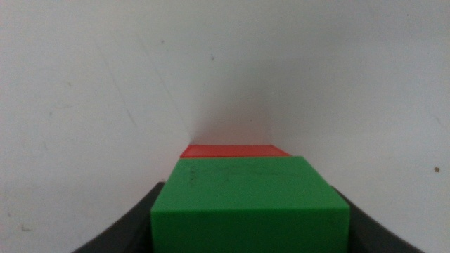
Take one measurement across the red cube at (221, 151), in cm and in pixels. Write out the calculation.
Real size ≈ 5.7 cm
Edges: (183, 151), (285, 151)
Size in pixels = 285 - 183 = 102 px
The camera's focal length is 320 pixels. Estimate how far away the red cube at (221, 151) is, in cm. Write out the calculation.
Distance = focal length × real size / size in pixels = 320 × 5.7 / 102 = 17.9 cm
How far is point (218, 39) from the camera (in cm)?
17.9
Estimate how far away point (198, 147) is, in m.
0.179
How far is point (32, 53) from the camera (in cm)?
17.5
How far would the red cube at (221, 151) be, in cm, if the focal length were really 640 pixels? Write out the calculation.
Distance = focal length × real size / size in pixels = 640 × 5.7 / 102 = 35.8 cm
